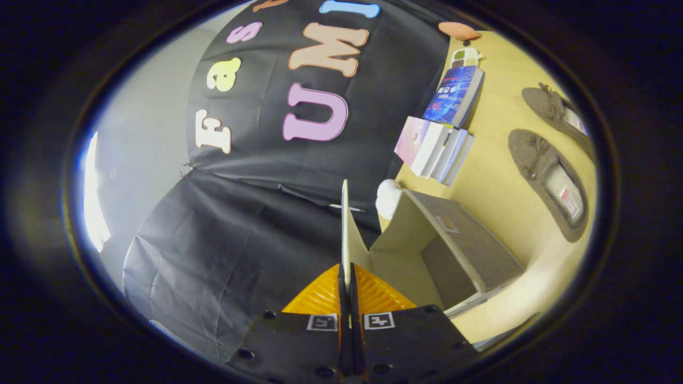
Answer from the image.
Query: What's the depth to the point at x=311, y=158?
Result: 85.1 cm.
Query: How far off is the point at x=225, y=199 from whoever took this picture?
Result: 75.5 cm.
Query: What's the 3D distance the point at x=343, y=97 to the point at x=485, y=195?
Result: 69.3 cm.
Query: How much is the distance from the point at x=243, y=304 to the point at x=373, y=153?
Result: 94.7 cm.
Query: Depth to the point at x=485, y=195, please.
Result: 28.3 cm.
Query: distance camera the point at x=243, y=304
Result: 43.0 cm.
